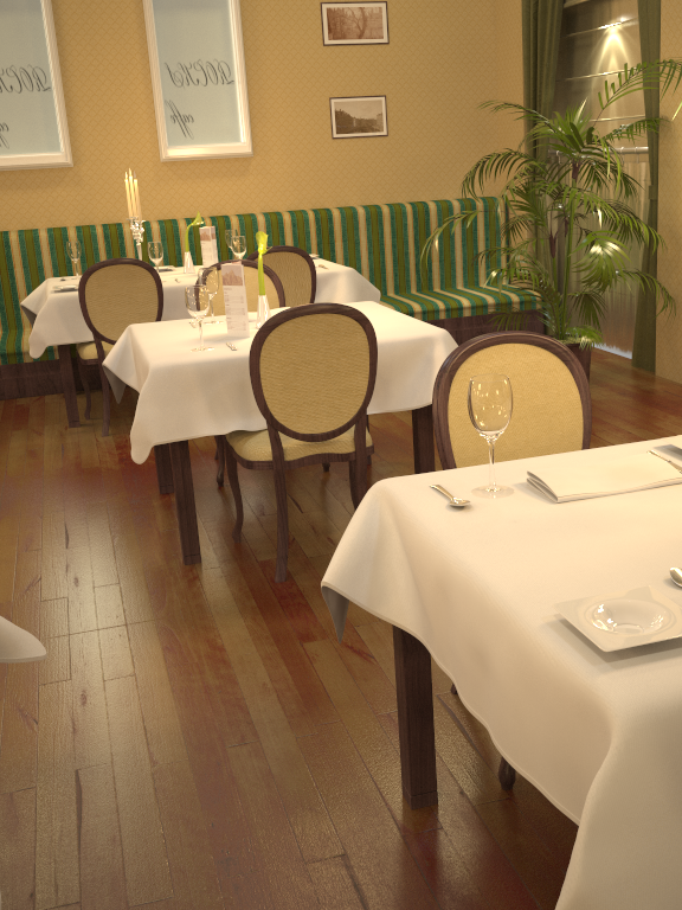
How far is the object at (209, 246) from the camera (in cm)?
638.7
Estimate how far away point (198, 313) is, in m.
3.740
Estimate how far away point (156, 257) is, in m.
6.009
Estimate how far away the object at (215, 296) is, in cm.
440.5
